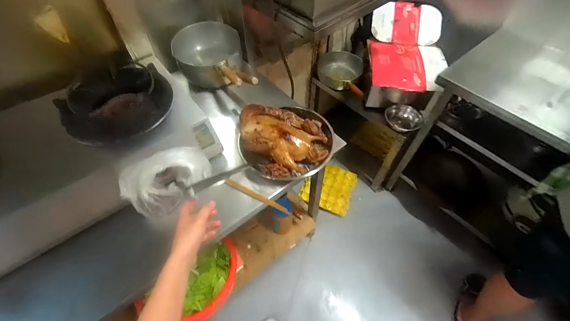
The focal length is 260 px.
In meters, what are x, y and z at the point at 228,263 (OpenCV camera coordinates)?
(-0.207, 0.376, 0.951)

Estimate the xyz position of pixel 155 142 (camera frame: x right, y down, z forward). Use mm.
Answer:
(-379, -53, 761)

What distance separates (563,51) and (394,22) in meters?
0.649

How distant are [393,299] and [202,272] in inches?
37.96

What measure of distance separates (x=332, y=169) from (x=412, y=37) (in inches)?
32.02

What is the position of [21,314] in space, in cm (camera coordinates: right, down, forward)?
(-62.2, 36.3, 61.4)

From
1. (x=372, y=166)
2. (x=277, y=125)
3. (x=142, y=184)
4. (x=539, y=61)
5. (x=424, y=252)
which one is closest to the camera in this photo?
(x=142, y=184)

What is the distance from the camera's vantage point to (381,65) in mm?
1114

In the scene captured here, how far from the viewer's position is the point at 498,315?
114.9cm

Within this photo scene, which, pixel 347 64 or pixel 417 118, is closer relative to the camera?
pixel 417 118

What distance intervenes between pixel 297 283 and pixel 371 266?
1.301 ft

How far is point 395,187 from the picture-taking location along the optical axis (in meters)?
1.564

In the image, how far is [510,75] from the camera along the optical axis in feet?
3.742

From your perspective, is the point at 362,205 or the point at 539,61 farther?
the point at 362,205

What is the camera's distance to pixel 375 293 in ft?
4.281

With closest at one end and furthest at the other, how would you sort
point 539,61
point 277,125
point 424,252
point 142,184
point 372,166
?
point 142,184, point 277,125, point 539,61, point 424,252, point 372,166

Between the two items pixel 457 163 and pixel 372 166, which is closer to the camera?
pixel 457 163

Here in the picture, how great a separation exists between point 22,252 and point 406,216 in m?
1.558

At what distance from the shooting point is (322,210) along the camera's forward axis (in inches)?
58.09

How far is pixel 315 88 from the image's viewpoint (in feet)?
4.834

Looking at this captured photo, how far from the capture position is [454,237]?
4.434 feet

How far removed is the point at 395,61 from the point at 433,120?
305 millimetres

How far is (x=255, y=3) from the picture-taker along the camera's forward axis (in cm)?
94.1
